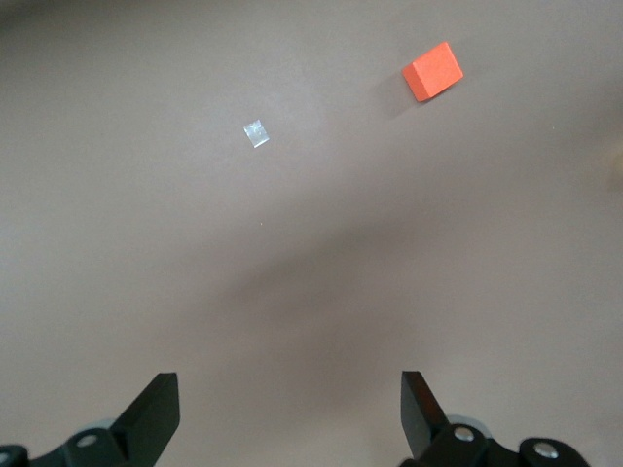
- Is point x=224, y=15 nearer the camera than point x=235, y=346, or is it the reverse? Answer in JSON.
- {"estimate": "point x=224, y=15"}
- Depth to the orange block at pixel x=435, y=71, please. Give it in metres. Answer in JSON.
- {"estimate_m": 0.465}
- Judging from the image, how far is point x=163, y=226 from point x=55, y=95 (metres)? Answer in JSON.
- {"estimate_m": 0.210}
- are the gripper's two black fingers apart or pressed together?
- spread apart
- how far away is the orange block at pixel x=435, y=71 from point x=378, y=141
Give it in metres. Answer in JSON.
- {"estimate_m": 0.112}
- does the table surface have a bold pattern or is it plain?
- it's a plain greyish surface with just some soft shadows on it.
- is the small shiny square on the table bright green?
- no, the small shiny square is a silvery, pale colour.
